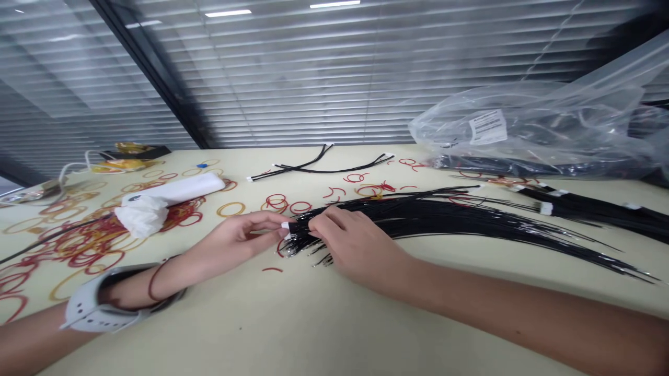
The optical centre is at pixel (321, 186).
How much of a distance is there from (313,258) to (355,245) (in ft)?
0.25

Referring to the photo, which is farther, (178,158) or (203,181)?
(178,158)

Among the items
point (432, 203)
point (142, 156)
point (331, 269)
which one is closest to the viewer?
point (331, 269)

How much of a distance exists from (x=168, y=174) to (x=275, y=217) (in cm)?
40.4

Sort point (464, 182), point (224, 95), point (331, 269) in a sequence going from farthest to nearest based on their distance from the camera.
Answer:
1. point (224, 95)
2. point (464, 182)
3. point (331, 269)

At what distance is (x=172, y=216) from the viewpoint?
26.5 cm

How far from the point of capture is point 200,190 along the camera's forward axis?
30.6 cm

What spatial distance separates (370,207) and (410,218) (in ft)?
0.19

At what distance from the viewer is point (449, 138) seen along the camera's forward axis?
371 mm

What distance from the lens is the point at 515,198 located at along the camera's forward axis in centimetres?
26.6

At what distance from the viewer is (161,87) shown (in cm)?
42.0

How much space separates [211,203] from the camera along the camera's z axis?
0.977ft

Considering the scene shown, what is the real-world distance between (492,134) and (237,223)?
1.511 feet

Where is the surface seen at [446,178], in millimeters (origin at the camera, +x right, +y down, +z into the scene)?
(246, -21, 324)

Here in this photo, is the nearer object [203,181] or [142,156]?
[203,181]

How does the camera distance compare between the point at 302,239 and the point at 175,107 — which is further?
the point at 175,107

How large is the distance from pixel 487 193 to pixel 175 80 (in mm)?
757

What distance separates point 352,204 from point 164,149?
2.168 feet

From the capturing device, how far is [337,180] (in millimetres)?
340

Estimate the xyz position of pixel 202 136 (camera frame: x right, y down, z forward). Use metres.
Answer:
(-0.382, -0.215, 0.528)

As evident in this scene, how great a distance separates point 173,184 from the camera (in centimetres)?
30.6

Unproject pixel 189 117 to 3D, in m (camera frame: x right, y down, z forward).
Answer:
(-0.384, -0.267, 0.477)

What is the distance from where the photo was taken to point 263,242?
6.95 inches
